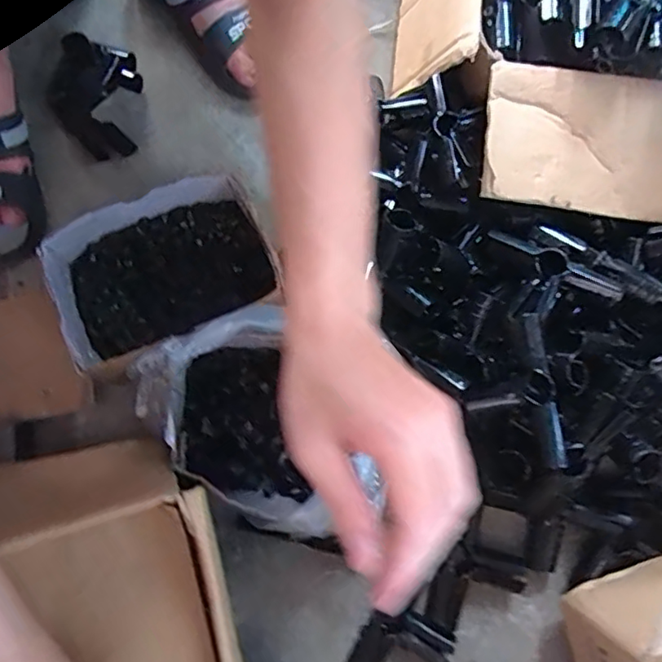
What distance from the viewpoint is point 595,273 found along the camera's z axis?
20.38 inches

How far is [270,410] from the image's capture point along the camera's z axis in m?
0.595

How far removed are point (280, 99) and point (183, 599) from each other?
0.437 metres

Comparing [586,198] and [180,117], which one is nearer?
[586,198]

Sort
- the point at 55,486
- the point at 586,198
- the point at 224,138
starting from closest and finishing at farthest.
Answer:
the point at 55,486
the point at 586,198
the point at 224,138

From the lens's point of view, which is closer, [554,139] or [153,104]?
[554,139]

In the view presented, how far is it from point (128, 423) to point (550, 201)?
482mm

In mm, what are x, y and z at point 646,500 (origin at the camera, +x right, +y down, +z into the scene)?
(301, 162, 536)

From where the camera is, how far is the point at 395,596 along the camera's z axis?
0.258m

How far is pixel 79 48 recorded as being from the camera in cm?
65.1

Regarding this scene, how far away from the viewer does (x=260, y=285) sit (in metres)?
0.574

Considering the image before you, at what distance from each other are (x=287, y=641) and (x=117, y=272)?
1.340 ft

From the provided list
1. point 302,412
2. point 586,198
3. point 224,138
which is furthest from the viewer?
point 224,138

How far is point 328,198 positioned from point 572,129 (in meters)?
0.346

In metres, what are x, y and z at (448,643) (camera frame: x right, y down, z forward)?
(0.111, 0.296, 0.531)

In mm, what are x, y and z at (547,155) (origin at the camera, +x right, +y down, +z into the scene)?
(206, -167, 535)

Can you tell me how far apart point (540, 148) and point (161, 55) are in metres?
0.470

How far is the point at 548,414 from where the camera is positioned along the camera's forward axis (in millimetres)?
463

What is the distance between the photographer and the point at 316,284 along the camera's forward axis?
0.310 meters

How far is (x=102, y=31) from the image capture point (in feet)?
2.287

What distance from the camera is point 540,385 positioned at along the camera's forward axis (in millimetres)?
480

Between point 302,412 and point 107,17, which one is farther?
point 107,17

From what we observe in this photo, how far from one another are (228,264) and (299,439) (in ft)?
1.087
